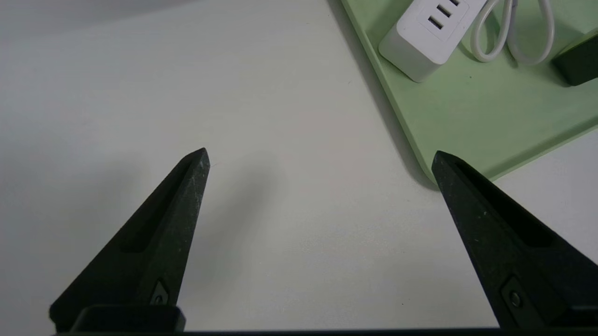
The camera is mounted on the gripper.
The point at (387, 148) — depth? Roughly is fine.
~0.24 m.

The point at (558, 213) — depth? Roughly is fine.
~0.26 m.

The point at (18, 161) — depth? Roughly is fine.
~0.20 m.

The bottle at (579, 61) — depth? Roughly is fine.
~0.26 m.

